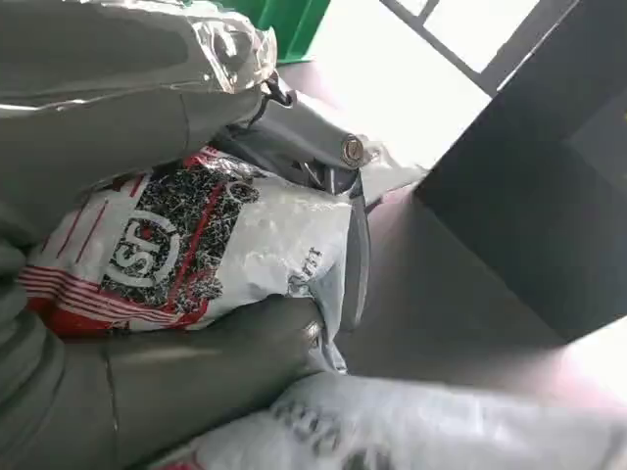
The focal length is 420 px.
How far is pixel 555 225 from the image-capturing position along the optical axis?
0.783ft

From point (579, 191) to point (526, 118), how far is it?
0.050 metres

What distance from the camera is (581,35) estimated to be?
19.4cm

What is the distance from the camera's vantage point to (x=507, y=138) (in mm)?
234

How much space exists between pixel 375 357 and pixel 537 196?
141 millimetres

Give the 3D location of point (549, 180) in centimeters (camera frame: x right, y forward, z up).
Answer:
(13.3, 23.0, 3.1)

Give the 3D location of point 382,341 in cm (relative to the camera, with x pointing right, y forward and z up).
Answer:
(3.1, 18.7, -4.8)

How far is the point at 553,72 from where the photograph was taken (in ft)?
0.681

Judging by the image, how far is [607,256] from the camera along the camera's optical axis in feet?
0.753

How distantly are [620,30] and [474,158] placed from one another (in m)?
0.092

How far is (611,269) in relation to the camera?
0.231 meters

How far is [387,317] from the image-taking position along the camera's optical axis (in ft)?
0.649

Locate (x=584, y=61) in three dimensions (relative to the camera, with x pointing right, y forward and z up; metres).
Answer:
(0.132, 0.197, 0.085)

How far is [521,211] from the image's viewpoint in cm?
24.6

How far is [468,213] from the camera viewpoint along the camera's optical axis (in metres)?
0.268

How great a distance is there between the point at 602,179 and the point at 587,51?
6.6cm
